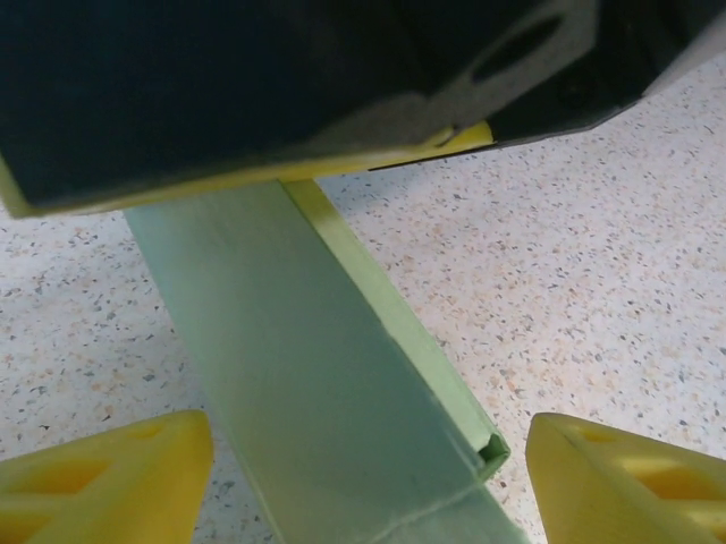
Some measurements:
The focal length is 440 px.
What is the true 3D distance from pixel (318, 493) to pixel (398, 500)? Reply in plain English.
Pixel (318, 493) and pixel (398, 500) sit about 16 mm from each other.
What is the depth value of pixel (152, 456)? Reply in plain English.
The distance from the camera to pixel (152, 456) comes out to 70 mm.
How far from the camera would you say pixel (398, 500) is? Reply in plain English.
The distance from the camera to pixel (398, 500) comes out to 80 mm.
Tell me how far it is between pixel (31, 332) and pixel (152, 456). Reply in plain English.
The actual distance between pixel (31, 332) and pixel (152, 456) is close to 154 mm.
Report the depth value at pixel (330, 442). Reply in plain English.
Along the camera's viewing axis, pixel (330, 442) is 85 mm out.
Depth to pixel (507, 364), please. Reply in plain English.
Looking through the camera, pixel (507, 364) is about 191 mm away.
